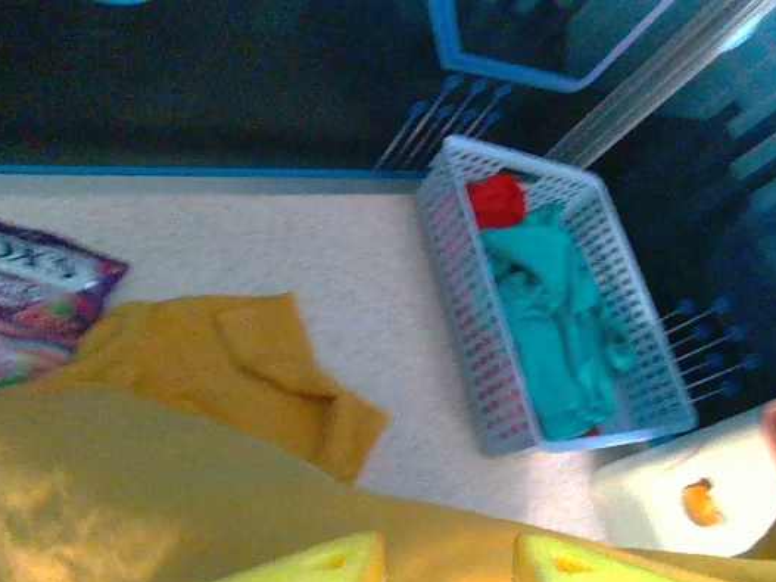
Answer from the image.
Between saying the yellow cloth at (226,360) is on the photo's right and saying it is on the photo's left, which is accurate, the second or the first? Answer: The second.
If the gripper moved right, as seen from its wrist camera, would that carry it toward the magenta snack packet at (39,288)? Answer: No.
